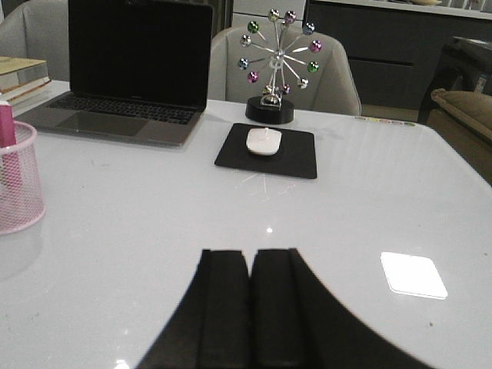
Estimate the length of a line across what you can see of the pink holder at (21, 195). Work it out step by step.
True size ≈ 11.8 cm
Edges: (22, 122), (22, 228)
Apparent size = 228 - 122 = 106 px
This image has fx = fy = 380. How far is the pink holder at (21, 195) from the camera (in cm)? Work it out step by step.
Depth = focal length * true size / apparent size = 380 * 11.8 / 106 = 42.3 cm
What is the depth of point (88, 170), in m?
0.547
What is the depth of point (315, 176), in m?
0.594
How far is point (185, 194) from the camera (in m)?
0.513
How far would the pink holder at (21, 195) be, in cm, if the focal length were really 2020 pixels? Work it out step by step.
Depth = focal length * true size / apparent size = 2020 * 11.8 / 106 = 224.9 cm
